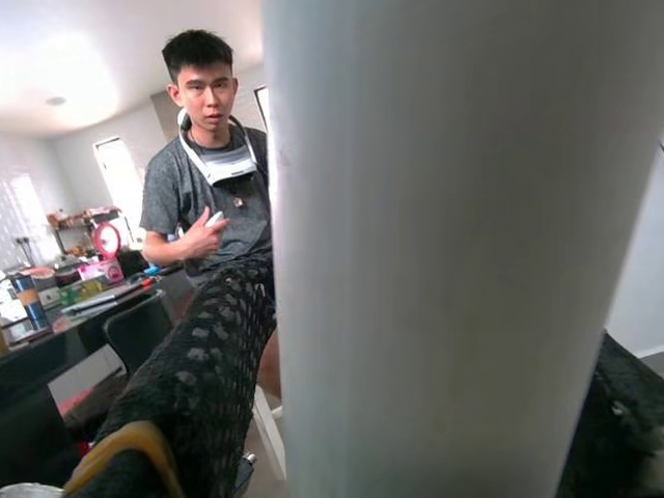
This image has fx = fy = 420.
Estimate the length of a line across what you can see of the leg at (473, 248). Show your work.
Actual size ≈ 4.5 cm
Opposite edges: (275, 248), (628, 248)
Apparent size = 628 − 275 = 353 px
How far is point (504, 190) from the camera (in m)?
0.04
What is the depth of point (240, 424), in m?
0.06
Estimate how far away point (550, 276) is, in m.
0.05
